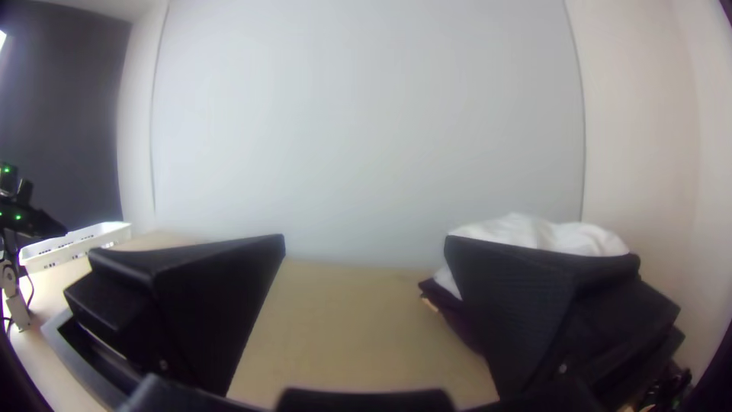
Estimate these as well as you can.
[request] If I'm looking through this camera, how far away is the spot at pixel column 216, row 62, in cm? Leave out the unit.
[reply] 84.9
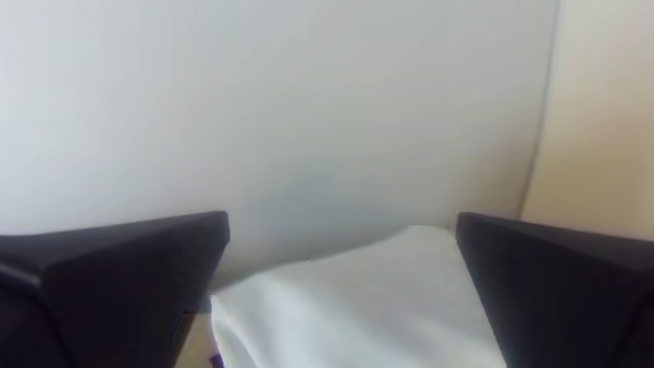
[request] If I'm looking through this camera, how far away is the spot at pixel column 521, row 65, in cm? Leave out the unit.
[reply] 49.9
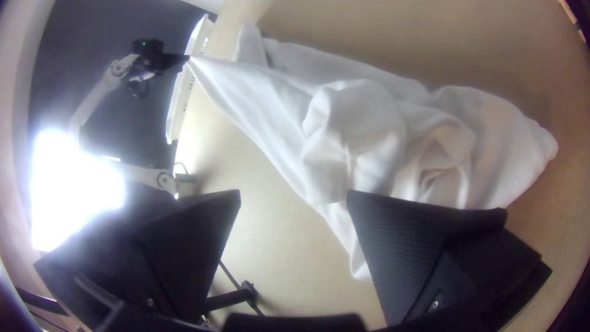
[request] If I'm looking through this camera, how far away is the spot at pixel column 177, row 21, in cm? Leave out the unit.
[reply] 128.9
